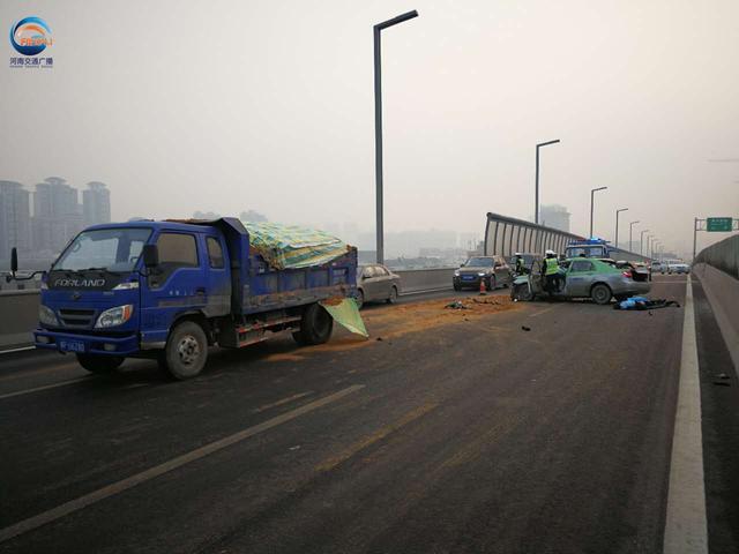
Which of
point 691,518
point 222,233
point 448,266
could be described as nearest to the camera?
point 691,518

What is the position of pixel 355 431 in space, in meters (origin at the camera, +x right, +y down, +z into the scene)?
(-0.14, 1.44, 4.84)

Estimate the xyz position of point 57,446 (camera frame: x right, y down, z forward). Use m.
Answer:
(-2.78, 1.50, 4.59)

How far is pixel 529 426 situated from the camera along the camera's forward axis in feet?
16.1

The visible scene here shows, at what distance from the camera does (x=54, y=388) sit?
680cm

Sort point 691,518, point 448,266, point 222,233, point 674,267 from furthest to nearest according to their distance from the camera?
1. point 674,267
2. point 448,266
3. point 222,233
4. point 691,518

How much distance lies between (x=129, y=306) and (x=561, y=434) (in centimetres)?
512

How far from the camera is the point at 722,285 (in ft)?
47.3

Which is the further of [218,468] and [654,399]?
[654,399]

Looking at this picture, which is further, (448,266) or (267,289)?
(448,266)

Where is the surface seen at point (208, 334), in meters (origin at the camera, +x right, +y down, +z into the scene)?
(-2.40, 0.85, 7.70)

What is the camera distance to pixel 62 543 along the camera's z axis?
9.80 ft

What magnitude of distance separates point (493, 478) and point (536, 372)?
12.4 feet

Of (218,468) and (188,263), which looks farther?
(188,263)

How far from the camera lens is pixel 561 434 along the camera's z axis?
4.70m

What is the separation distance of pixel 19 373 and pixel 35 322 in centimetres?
387

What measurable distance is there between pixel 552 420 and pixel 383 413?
168 cm

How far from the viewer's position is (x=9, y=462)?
167 inches

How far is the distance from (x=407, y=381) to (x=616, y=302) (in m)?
12.8

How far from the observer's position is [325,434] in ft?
15.6

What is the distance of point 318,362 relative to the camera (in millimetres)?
8164

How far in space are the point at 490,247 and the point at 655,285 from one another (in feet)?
32.6

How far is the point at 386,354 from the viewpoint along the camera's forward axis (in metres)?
8.70
